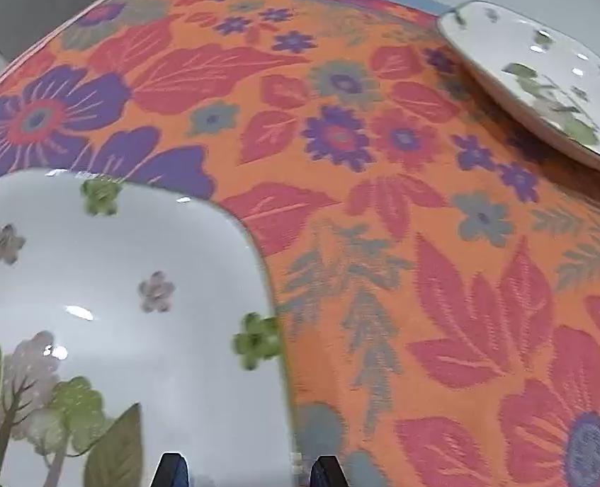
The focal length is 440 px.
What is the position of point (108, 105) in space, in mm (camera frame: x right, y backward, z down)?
(-108, -236, -89)

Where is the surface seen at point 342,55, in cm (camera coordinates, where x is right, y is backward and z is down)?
(3.1, -27.3, -12.7)

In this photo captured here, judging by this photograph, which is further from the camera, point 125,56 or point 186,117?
point 125,56

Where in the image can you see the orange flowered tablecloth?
(484,352)

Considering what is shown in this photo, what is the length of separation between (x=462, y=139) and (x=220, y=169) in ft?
0.447

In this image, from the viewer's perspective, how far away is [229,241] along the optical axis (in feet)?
0.472

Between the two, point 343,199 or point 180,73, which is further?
point 180,73

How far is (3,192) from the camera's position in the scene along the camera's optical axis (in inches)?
6.11

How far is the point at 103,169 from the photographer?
0.676ft

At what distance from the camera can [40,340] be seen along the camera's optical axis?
0.485 feet

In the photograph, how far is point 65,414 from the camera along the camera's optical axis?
13.3cm

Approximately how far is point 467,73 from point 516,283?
0.169 meters

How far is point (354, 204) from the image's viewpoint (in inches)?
7.89

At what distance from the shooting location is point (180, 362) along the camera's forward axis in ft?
0.468

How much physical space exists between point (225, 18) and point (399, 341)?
0.265 meters

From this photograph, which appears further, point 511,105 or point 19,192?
point 511,105

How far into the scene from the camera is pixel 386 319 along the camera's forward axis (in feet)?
0.558

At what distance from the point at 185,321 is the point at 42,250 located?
0.240 feet
